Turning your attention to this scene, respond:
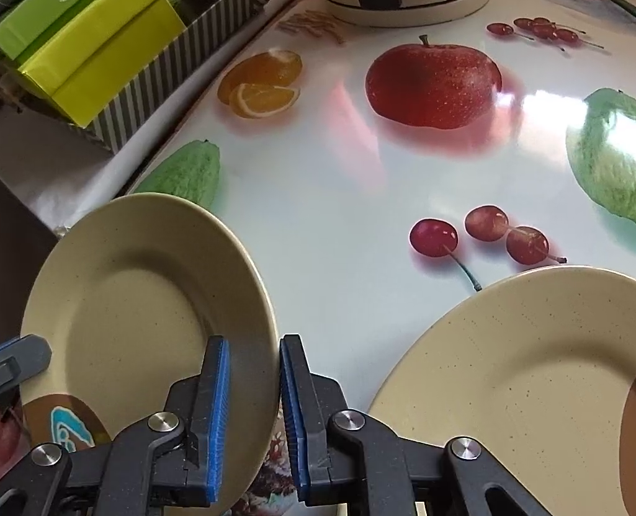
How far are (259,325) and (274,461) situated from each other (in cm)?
6.0

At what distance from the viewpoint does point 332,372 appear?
0.480ft

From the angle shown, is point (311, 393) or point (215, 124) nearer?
point (311, 393)

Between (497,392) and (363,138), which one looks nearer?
(497,392)

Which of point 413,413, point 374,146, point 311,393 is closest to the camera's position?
point 311,393

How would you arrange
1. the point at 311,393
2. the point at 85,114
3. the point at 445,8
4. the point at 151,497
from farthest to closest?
the point at 85,114, the point at 445,8, the point at 311,393, the point at 151,497

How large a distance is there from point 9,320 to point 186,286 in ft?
3.417

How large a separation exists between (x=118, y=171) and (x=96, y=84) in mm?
88

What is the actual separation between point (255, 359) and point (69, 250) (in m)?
0.113

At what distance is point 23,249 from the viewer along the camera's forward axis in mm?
777

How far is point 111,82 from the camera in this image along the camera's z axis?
0.276m

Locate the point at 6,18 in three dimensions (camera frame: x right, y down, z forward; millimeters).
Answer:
(-252, -207, 192)

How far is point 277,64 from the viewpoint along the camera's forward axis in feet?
0.825

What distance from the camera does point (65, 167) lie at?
298mm

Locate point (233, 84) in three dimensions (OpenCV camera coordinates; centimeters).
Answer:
(-5.8, -12.8, 25.5)

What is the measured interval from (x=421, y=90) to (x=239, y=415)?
0.189 meters

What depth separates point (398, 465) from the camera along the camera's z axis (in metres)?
0.066

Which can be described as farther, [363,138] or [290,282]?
[363,138]

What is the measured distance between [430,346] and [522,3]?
27.1 cm

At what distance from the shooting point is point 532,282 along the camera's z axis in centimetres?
11.9

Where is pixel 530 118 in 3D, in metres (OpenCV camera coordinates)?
(0.116, -0.071, 0.170)

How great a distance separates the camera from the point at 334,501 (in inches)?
2.66

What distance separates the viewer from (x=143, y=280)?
0.151 metres
